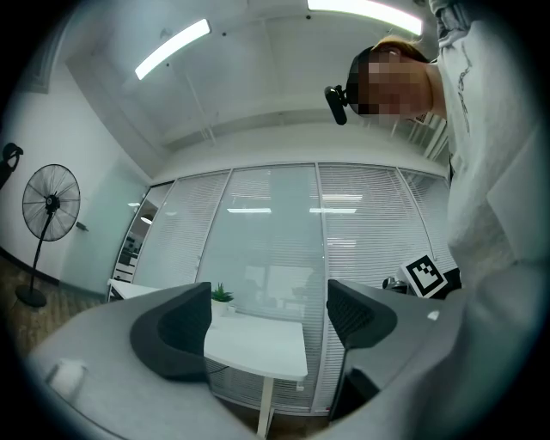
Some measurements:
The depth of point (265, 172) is one hundred forty-seven centimetres.
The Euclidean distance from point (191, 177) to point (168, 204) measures fifty-two centimetres.
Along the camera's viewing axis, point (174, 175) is one hundred eighty-three centimetres out.
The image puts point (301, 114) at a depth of one hundred seventy-nine centimetres.
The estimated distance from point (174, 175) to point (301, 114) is two hundred thirty-six centimetres.
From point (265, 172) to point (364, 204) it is one hundred eleven centimetres.
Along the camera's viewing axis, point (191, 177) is one hundred seventy-four centimetres out.
